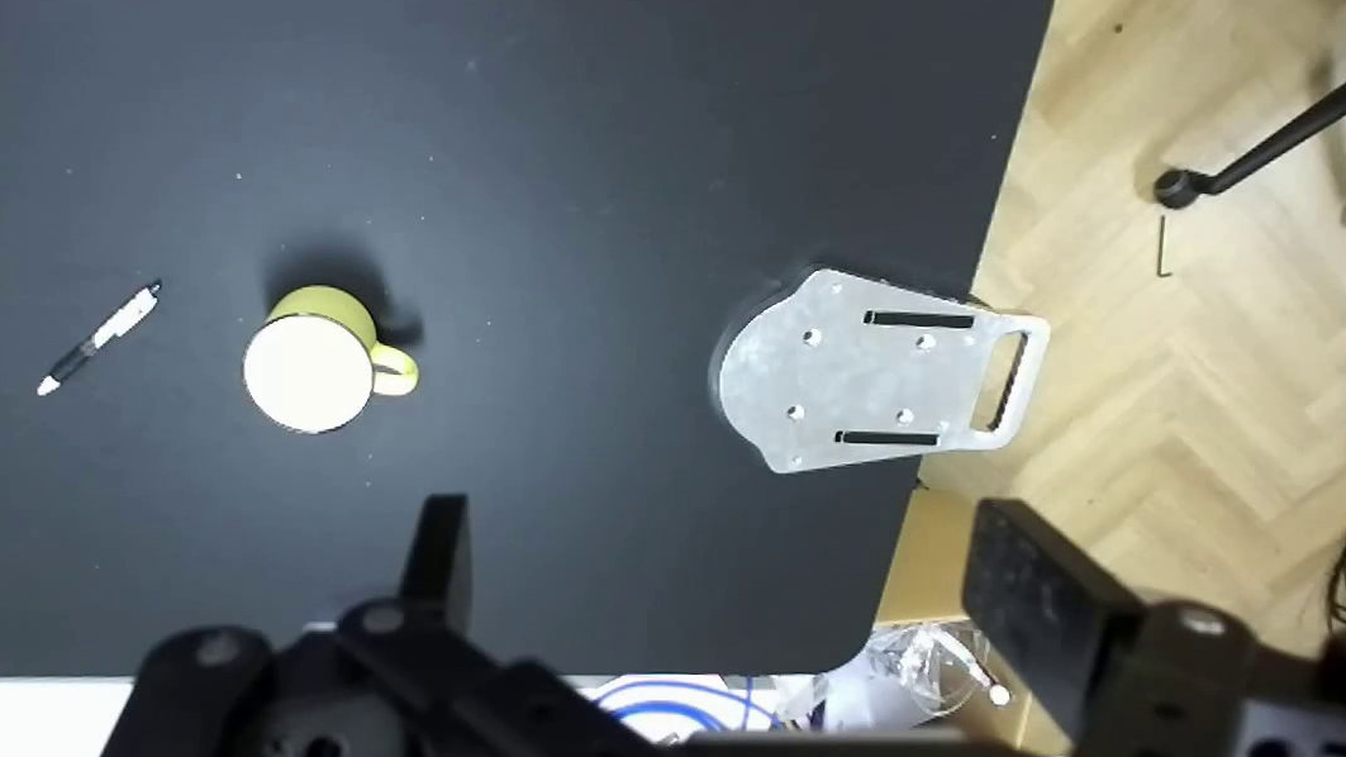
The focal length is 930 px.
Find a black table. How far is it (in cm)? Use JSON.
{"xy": [557, 175], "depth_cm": 71.9}
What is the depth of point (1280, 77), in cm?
151.4
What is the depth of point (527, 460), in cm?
83.0
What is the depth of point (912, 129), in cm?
72.7
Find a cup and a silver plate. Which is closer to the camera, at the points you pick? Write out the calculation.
Cup: at (320, 357), depth ≈ 67.4 cm
Silver plate: at (855, 377), depth ≈ 79.9 cm
Compare the depths: 67.4 < 79.9
Closer: cup
